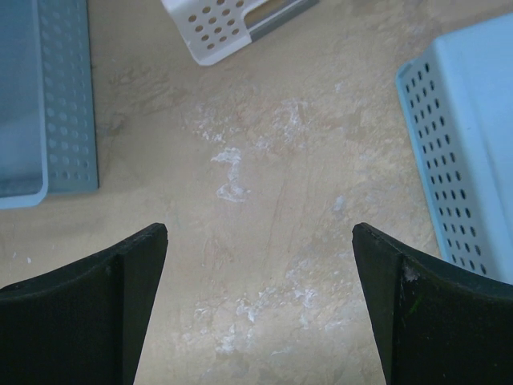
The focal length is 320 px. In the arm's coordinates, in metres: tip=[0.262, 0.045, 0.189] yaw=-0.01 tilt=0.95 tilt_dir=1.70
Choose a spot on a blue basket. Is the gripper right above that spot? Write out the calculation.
Blue basket: pixel (46, 119)
Spot straight below the gripper: (294, 220)
Error right in the image ≈ -0.221 m
Error up in the image ≈ 0.095 m
Image right, in the arm's axes = (cos(yaw), sin(yaw)) = (cos(-0.01), sin(-0.01)) = (1.000, -0.010)
Image up, in the arm's axes = (-sin(yaw), cos(yaw)) = (0.010, 1.000)
Move = error right × image right + error up × image up = -0.221 × (1.000, -0.010) + 0.095 × (0.010, 1.000) = (-0.220, 0.097) m
Goal = tip + move = (0.262, 0.045) + (-0.220, 0.097) = (0.042, 0.142) m
Distance to move = √((-0.220)² + 0.097²) = 0.240 m
Lined up (within 0.02 m)? 0.240 ≥ 0.02, so no
